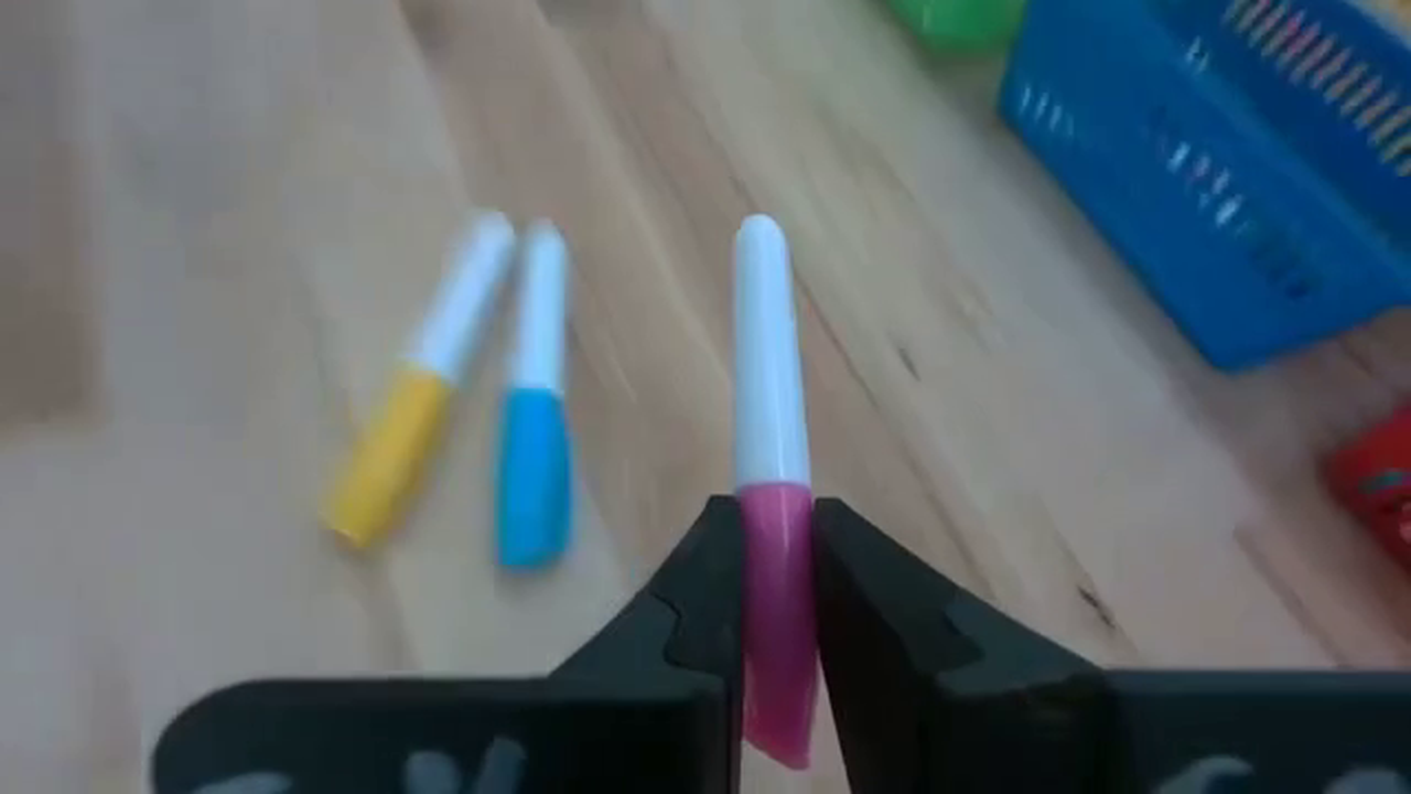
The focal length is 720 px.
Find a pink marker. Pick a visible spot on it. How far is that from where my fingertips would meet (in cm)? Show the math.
Where the fingertips would meet: pixel (778, 523), depth ≈ 10.9 cm
Pink marker: pixel (772, 481), depth ≈ 10.6 cm
Forward = object depth - fingertip depth = 10.6 - 10.9 = -0.3 cm
Right of the fingertips ≈ -0.1 cm
Down from the fingertips ≈ -0.7 cm
Distance = √(forward² + right² + down²) = √((-0.3)² + (-0.1)² + (-0.7)²) = 0.8 cm
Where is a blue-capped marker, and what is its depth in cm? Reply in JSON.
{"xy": [536, 481], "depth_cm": 14.7}
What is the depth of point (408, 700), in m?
0.035
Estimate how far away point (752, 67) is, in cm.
24.9
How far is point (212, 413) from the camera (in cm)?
15.0
